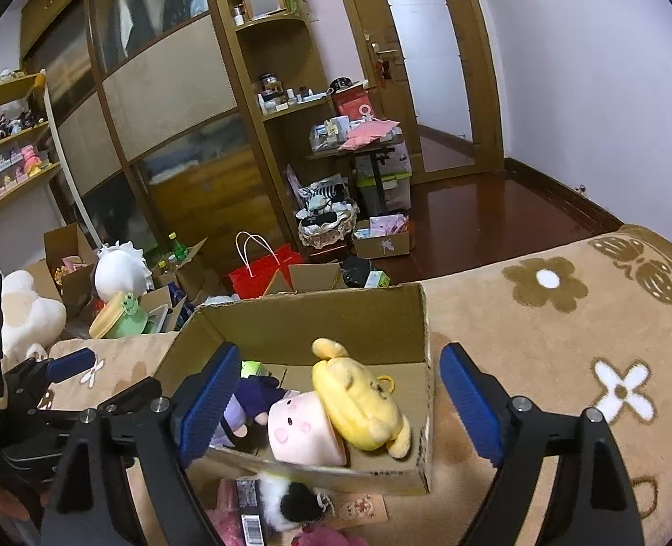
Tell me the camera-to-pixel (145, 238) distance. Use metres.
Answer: 1.39 m
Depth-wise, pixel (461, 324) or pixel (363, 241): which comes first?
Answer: pixel (461, 324)
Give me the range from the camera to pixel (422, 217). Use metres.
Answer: 1.48 m
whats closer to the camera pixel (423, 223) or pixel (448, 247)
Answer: pixel (448, 247)
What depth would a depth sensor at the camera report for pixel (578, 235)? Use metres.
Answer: 1.02 m
